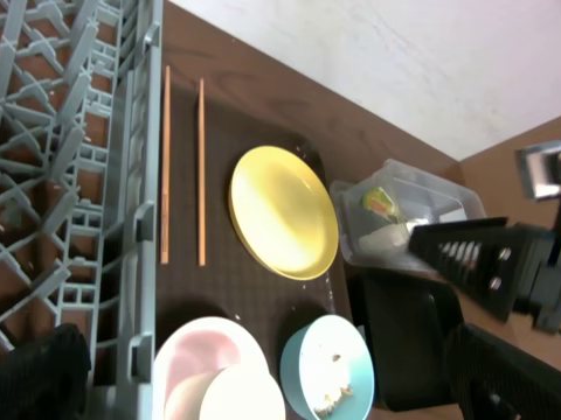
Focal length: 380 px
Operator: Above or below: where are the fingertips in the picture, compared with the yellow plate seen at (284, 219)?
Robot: below
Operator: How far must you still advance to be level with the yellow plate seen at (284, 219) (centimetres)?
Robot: 37.9 cm
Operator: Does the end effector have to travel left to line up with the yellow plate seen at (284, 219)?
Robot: no
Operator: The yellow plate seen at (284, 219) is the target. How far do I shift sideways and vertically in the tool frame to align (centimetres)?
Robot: 2.9 cm to the right, 16.2 cm down
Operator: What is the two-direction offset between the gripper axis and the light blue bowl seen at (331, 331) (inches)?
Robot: 3.3 in to the right, 10.3 in down
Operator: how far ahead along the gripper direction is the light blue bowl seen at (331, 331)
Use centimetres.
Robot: 27.5 cm
